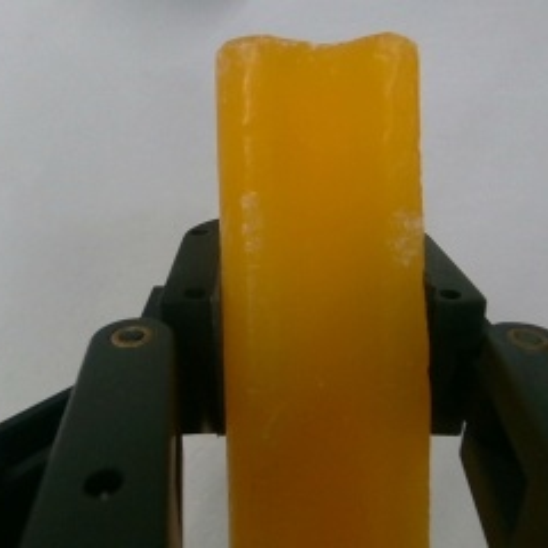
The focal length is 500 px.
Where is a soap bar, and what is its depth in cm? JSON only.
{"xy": [320, 220], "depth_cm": 7.8}
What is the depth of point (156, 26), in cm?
19.8
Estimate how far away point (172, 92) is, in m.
0.20
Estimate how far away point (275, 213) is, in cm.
7.8
